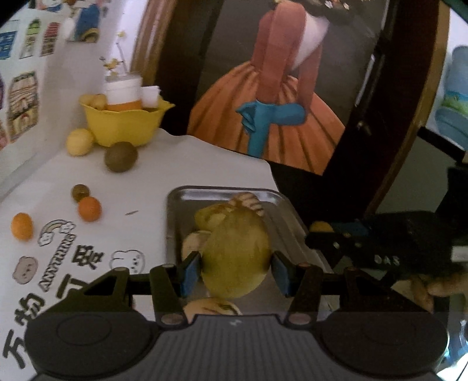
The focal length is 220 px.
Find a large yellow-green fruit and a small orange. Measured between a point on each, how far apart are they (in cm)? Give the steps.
Large yellow-green fruit: pixel (236, 256), depth: about 13.3 cm
Small orange: pixel (90, 209), depth: about 22.9 cm
Difference in the image plane: about 18.6 cm
Depth difference = 22.9 - 13.3 = 9.6 cm
Straight-line distance = sqrt(difference in the image plane^2 + depth difference^2) = sqrt(18.6^2 + 9.6^2) = 20.9 cm
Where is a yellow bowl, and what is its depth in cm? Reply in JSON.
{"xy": [134, 126], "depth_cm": 37.1}
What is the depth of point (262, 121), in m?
0.755
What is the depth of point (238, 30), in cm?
55.8
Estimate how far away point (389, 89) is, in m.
0.625
